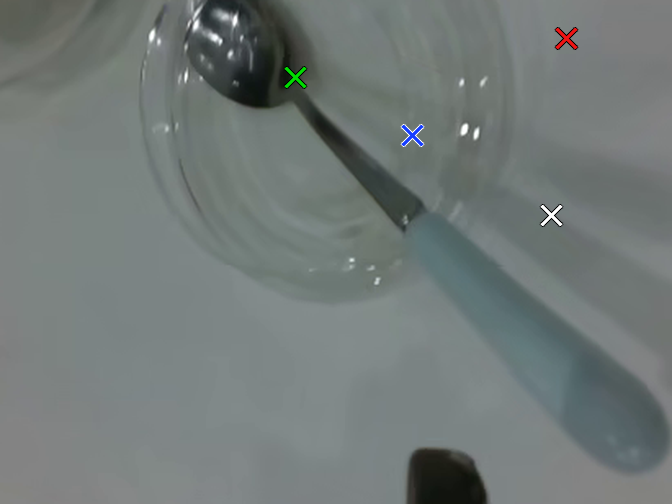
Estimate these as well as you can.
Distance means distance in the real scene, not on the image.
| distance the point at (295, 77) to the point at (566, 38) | 6.5 cm |
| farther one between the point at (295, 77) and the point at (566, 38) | the point at (295, 77) |
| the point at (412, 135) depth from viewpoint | 22.2 cm |
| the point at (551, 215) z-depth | 20.7 cm |
